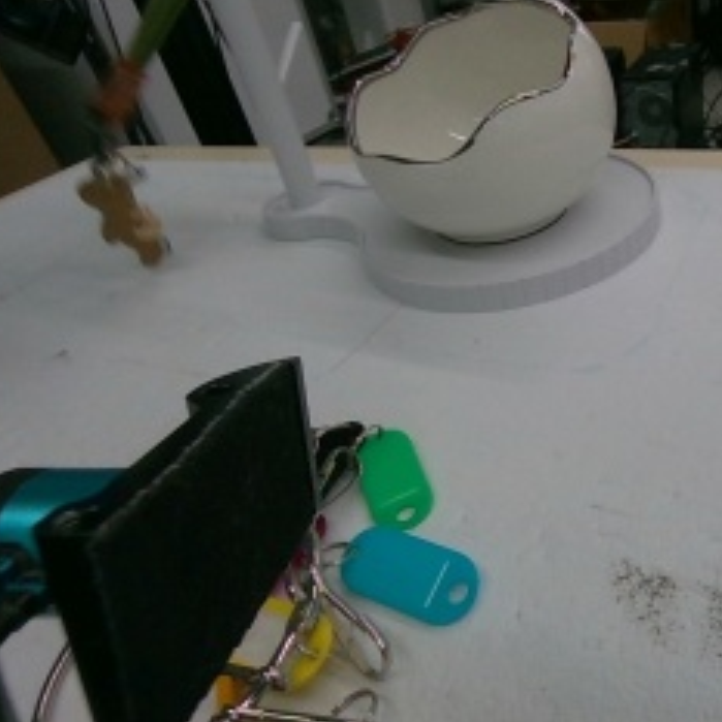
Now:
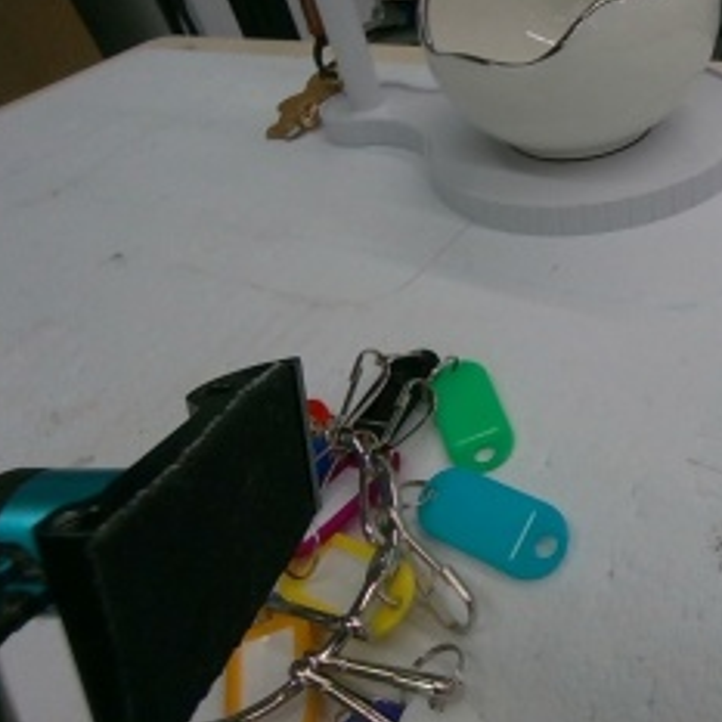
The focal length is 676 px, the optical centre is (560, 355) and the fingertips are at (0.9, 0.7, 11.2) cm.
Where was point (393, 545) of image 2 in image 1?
[312, 599]
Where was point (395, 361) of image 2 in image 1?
[324, 433]
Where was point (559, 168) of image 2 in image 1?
[481, 252]
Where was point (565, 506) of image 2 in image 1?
[478, 555]
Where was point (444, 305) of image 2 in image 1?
[373, 380]
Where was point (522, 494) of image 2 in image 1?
[438, 547]
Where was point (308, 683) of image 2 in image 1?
out of view
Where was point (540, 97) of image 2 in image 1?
[458, 189]
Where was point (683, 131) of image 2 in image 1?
[593, 213]
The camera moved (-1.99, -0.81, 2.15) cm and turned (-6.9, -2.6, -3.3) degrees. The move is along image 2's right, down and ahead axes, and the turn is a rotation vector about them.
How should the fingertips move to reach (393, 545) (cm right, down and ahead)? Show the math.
Same point in image 1: (312, 599)
Lens distortion: small
Corrected for the turn = (312, 599) rotated by (6.9, 2.6, 3.3) degrees = (343, 495)
Parallax in x = 343 - 393 = -50 px
Pixels from centre = 343 - 560 = -217 px
Depth = (focal length · move right - pixels from centre · move ahead) / parallax = (676 · (-1.99) - (-217) · 2.15) / (-50) = (-1345.24 - (-466.55)) / (-50) = -878.69 / (-50) = 17.6 cm
Right of the camera = (x - centre x) · depth / focal length = (393 - 560) · 17.6 / 676 = -4.3 cm
Down from the camera = (y - centre y) · depth / focal length = (545 - 355) · 17.6 / 676 = 4.9 cm
Offset = (right, down, depth) - fingertips = (-4.3, 4.9, 17.6) - (0.9, 0.7, 11.2) = (-5.2, 4.2, 6.4) cm
Would the fingertips close on that exact spot? no
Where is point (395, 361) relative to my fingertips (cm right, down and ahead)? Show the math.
Same point in image 1: (324, 433)
Lens distortion: small
Corrected for the turn = (324, 433) rotated by (6.9, 2.6, 3.3) degrees = (357, 338)
Parallax in x = 357 - 395 = -38 px
Pixels from centre = 357 - 560 = -203 px
Depth = (focal length · move right - pixels from centre · move ahead) / parallax = (676 · (-1.99) - (-203) · 2.15) / (-38) = (-1345.24 - (-436.45)) / (-38) = -908.79 / (-38) = 23.9 cm
Right of the camera = (x - centre x) · depth / focal length = (395 - 560) · 23.9 / 676 = -5.8 cm
Down from the camera = (y - centre y) · depth / focal length = (361 - 355) · 23.9 / 676 = 0.2 cm
Offset = (right, down, depth) - fingertips = (-5.8, 0.2, 23.9) - (0.9, 0.7, 11.2) = (-6.7, -0.5, 12.7) cm
Would the fingertips close on that exact spot? no
